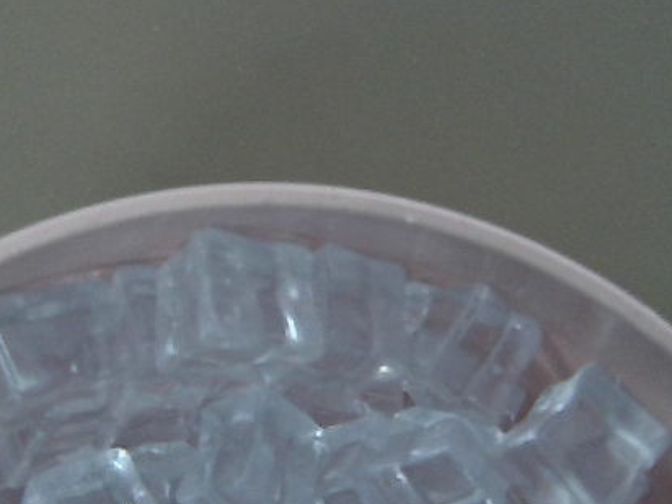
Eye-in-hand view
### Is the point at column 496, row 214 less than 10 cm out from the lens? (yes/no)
no

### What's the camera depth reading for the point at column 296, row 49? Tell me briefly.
21.1 cm or so.

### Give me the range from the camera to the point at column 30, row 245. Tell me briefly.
I'd estimate 11.9 cm.

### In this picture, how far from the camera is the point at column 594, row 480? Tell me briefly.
Somewhere near 14.4 cm.

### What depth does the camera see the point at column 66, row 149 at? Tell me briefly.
Close to 20.9 cm.

